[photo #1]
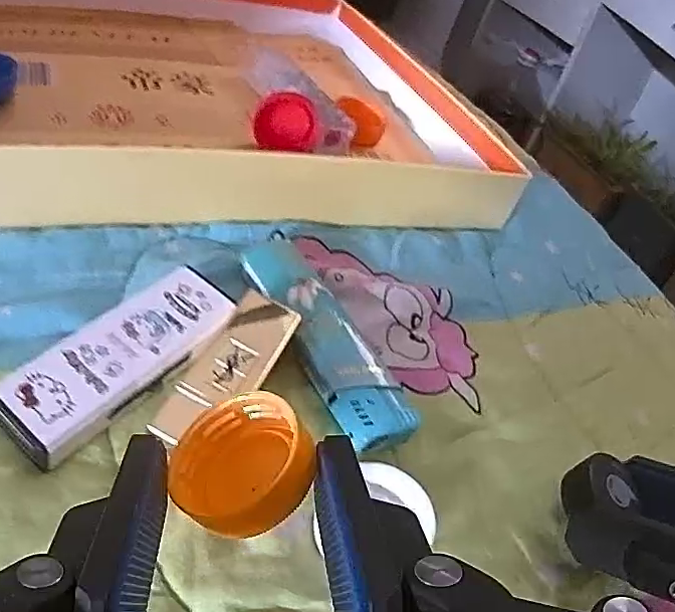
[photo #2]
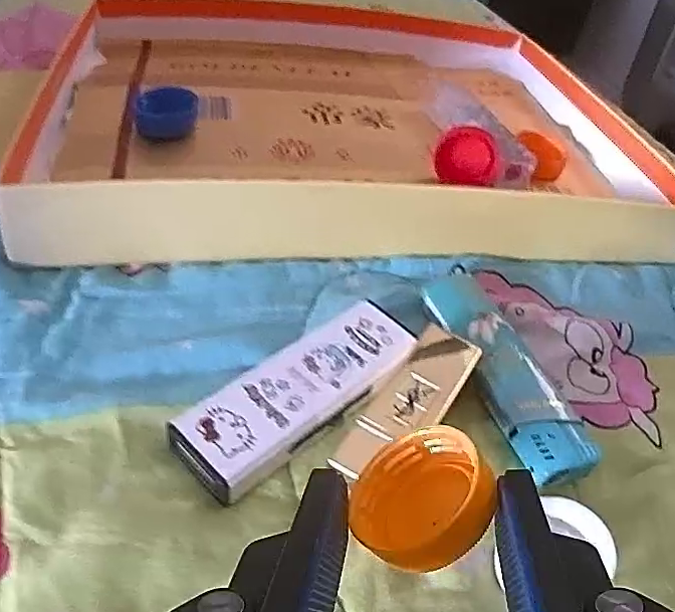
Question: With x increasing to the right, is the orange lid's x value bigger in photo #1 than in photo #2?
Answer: no

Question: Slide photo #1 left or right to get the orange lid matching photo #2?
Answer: right

